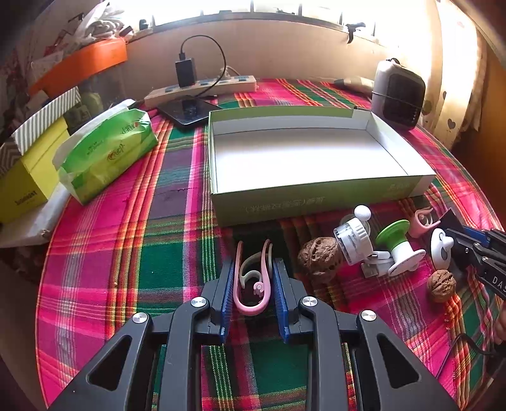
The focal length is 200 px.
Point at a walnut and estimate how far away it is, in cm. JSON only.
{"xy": [319, 257], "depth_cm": 10.5}
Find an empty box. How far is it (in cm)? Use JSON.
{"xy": [317, 199], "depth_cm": 13.9}
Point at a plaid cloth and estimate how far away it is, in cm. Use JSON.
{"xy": [151, 246], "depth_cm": 13.9}
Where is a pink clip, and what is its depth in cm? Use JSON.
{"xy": [253, 279], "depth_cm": 11.5}
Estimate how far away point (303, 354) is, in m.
0.092
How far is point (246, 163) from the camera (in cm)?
19.4
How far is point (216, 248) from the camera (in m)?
0.138
